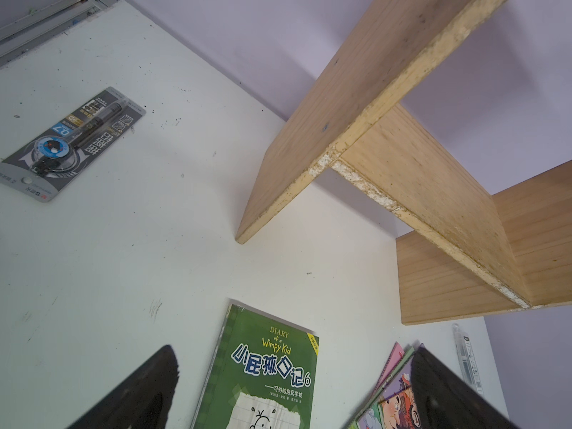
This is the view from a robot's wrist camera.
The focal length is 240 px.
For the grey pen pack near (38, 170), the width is 0.063 m.
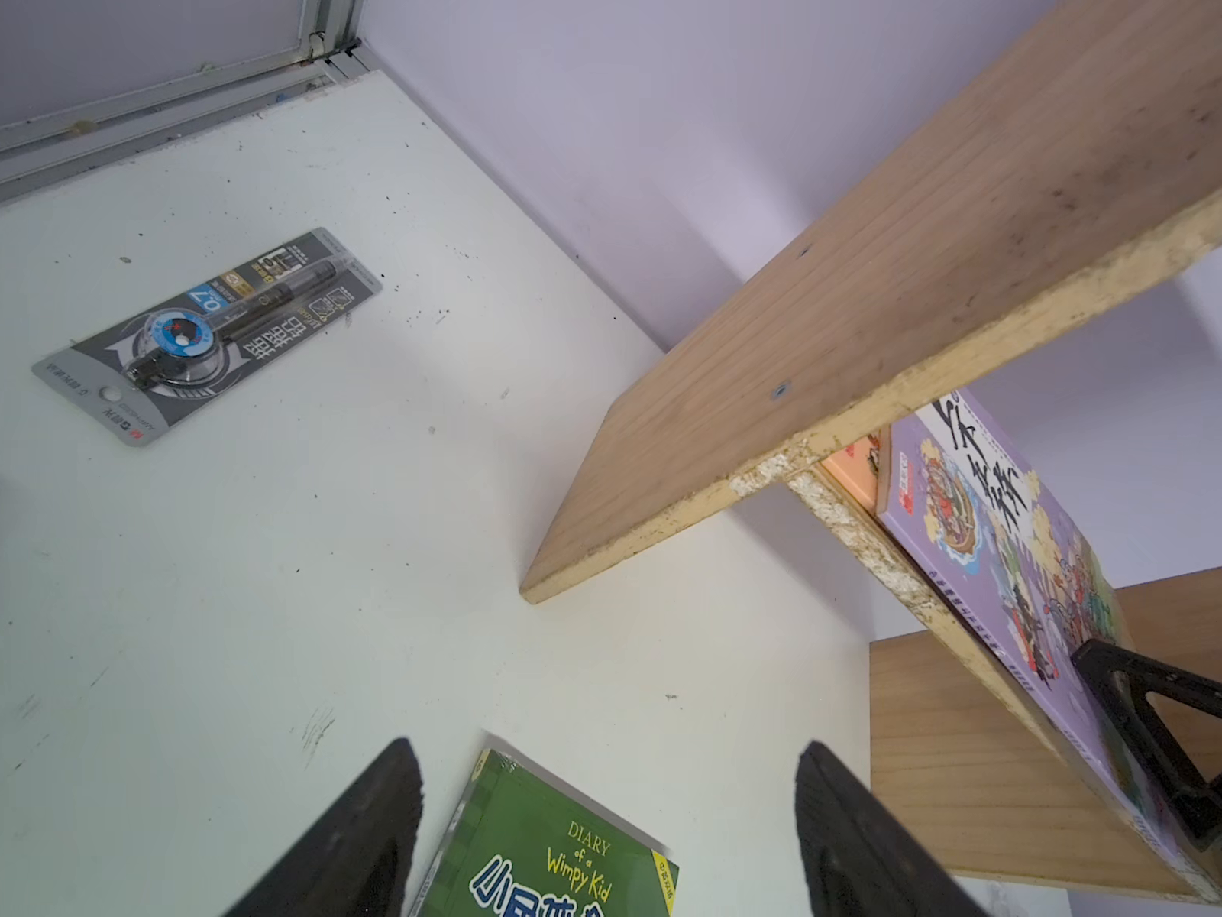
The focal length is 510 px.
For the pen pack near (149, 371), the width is 0.059 m.
